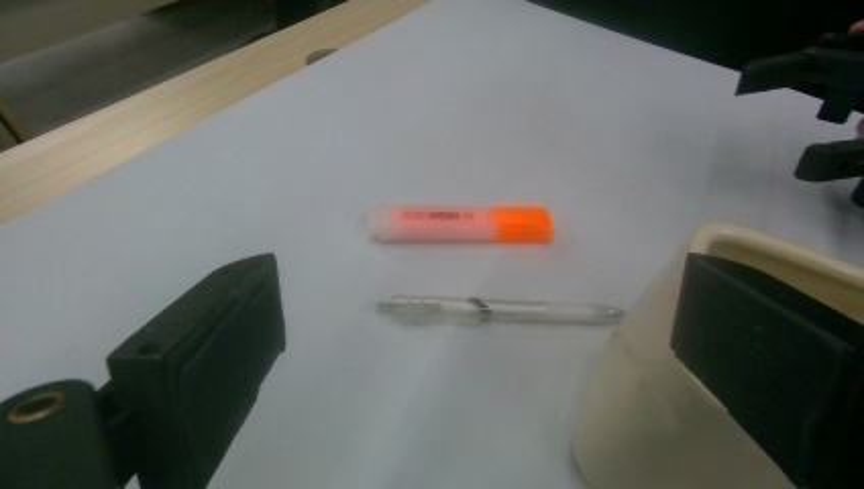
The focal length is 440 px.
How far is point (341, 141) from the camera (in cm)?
34.3
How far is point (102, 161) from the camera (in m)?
0.334
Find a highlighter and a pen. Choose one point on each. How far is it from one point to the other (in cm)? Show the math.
Highlighter: pixel (463, 227), depth ≈ 28.0 cm
Pen: pixel (500, 310), depth ≈ 25.0 cm
Gap in the image plane ≈ 5.2 cm
Depth gap = 28.0 - 25.0 = 3.0 cm
Straight-line distance = √(gap in the image plane² + depth gap²) = √(5.2² + 3.0²) = 6.0 cm
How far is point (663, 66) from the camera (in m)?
0.480
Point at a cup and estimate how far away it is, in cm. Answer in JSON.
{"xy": [655, 408], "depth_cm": 14.0}
